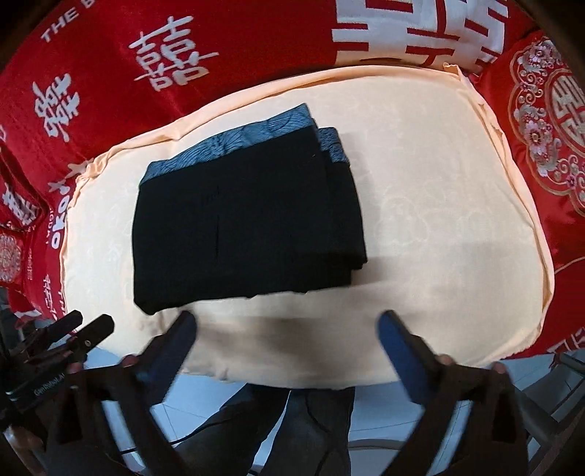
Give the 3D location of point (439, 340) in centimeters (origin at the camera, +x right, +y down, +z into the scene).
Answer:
(18.6, 11.5, 21.6)

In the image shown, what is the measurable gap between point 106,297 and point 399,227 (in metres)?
0.540

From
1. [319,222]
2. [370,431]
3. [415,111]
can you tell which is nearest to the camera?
[319,222]

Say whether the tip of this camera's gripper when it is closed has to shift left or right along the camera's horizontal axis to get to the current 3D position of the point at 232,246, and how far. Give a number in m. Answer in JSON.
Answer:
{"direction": "left", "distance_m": 0.055}

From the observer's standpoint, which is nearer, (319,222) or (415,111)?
(319,222)

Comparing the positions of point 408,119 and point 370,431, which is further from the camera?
point 370,431

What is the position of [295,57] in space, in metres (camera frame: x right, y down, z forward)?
(0.013, -0.295, 0.262)

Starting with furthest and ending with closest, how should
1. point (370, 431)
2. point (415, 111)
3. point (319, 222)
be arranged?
point (370, 431) → point (415, 111) → point (319, 222)

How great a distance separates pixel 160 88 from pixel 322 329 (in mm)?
481

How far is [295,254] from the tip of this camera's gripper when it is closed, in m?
0.073

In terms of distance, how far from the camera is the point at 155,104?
12.90 inches

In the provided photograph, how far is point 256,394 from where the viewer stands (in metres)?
0.463

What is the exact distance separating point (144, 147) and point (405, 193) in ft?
1.659

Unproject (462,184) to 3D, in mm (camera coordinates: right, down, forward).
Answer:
(232, -83, 227)

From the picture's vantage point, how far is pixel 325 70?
282mm

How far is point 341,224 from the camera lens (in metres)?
0.194

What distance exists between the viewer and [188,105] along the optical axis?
348mm

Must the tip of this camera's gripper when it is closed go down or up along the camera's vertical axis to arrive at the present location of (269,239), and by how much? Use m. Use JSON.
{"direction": "up", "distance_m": 0.044}

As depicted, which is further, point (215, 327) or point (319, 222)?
point (215, 327)

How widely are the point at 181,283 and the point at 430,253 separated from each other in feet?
0.944

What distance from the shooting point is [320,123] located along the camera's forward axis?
0.954 feet

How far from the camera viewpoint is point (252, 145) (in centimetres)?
22.3

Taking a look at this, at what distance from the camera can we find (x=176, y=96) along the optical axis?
0.319m

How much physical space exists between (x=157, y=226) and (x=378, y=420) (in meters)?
1.008

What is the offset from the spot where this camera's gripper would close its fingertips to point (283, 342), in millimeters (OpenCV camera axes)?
(-7, 83, 139)

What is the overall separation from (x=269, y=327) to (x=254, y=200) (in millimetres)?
155

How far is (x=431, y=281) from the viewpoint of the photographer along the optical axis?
0.746 ft
